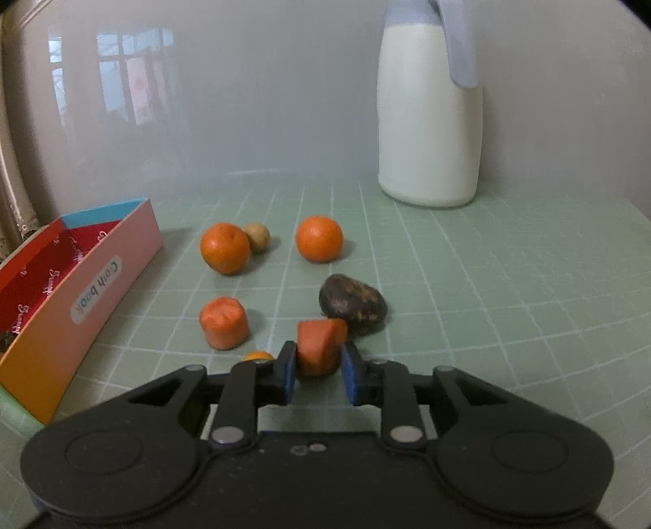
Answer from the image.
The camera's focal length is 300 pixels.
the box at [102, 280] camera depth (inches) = 8
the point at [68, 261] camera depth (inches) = 11
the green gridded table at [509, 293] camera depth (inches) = 8
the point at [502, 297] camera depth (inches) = 8
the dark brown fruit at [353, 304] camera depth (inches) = 7
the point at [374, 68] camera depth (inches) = 13
